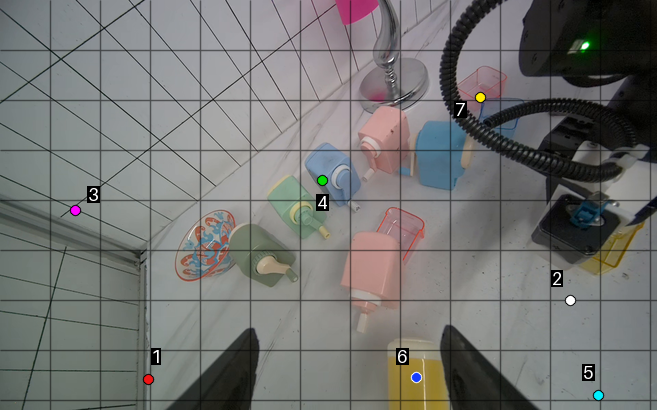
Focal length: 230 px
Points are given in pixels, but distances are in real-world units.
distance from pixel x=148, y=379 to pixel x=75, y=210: 351 mm
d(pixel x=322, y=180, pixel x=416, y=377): 238 mm
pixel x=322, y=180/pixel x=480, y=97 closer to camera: pixel x=322, y=180
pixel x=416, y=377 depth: 173 mm
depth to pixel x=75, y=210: 458 mm
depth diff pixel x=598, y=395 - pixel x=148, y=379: -155 mm
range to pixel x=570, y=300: 230 mm
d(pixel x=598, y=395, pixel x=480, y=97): 383 mm
